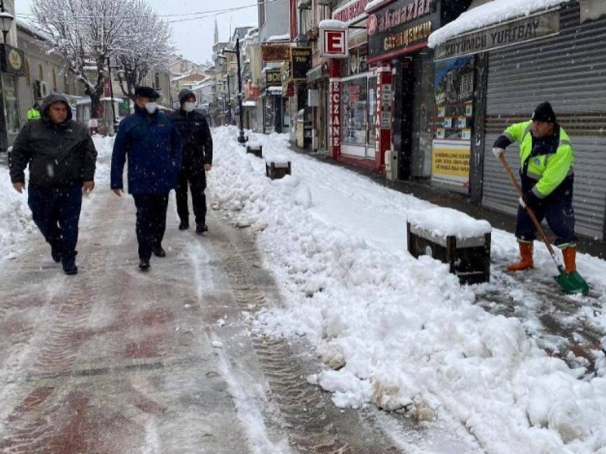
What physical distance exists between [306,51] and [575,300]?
23.3 meters

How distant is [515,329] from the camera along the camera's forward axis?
3702 mm

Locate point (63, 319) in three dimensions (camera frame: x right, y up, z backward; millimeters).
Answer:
(-2016, -785, -5088)

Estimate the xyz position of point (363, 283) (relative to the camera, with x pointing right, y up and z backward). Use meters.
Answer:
(0.55, -0.50, -5.25)

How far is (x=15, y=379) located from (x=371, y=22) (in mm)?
14468

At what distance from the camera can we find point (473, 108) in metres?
11.4

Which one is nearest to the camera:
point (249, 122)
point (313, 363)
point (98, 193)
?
point (313, 363)

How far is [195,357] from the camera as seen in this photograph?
4247mm

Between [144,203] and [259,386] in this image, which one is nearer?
[259,386]

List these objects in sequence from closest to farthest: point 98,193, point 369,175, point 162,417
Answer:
point 162,417 → point 98,193 → point 369,175

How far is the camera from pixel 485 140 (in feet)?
35.5

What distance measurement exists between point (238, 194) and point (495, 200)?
4.72 m

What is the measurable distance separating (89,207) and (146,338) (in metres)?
7.09

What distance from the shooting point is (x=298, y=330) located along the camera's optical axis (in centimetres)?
469

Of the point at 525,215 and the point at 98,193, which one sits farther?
the point at 98,193

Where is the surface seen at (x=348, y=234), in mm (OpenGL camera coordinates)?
(508, -82, -6612)

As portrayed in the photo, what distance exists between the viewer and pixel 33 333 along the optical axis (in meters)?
4.79

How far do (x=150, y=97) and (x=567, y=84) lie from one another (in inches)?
229

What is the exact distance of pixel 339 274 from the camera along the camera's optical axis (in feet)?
18.6

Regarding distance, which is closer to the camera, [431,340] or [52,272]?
[431,340]

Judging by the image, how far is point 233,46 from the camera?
75725 millimetres

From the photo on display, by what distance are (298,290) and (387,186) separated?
8.66 metres

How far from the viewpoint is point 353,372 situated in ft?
12.7
